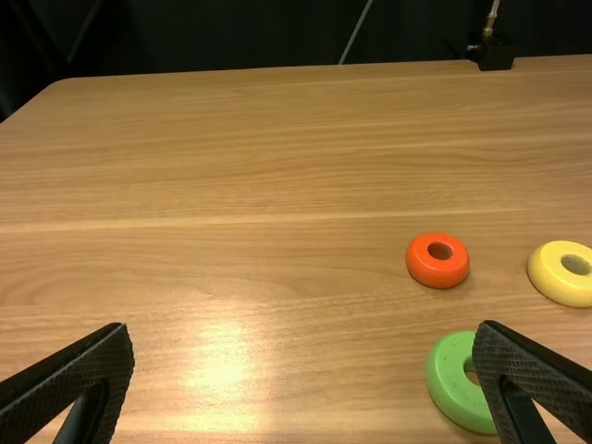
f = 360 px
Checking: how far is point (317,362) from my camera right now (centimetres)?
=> 21.7 centimetres
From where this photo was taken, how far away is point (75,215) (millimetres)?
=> 328 millimetres
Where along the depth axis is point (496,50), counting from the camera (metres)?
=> 0.512 metres
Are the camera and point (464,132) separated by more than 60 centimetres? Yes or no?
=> no
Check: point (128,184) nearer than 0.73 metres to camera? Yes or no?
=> yes
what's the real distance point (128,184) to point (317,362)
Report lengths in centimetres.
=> 26.1 centimetres
